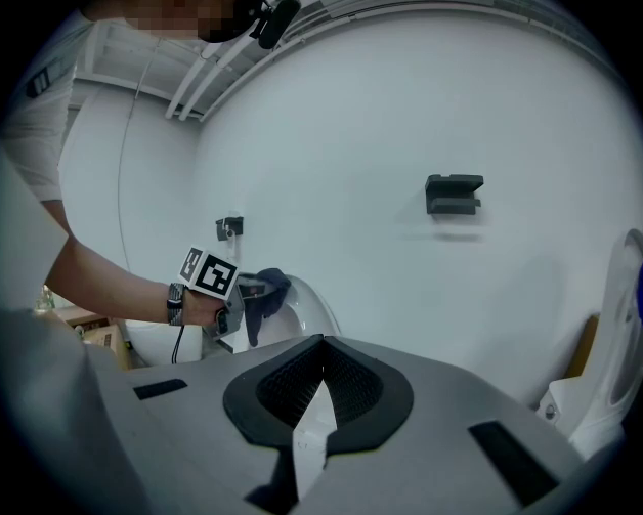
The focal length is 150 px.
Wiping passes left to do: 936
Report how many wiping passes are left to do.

There are 936 wiping passes left to do.

Given point (389,152) and the cloth at (264,290), return the one closer to the camera.

The cloth at (264,290).

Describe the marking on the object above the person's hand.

black and white square marker pattern

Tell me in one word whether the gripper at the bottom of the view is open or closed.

Closed

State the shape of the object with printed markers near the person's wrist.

It is shaped like a cube.

